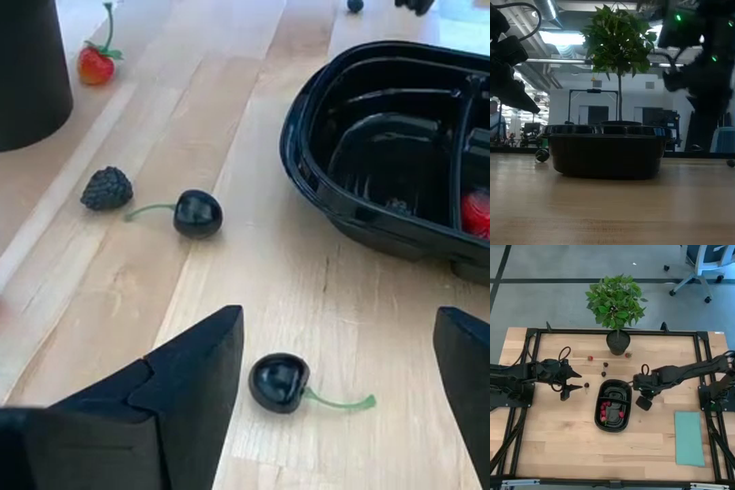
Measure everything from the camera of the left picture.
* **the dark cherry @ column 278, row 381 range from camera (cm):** 18.0
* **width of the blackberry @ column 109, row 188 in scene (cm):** 2.6
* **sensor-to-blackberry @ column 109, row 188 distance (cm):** 23.8
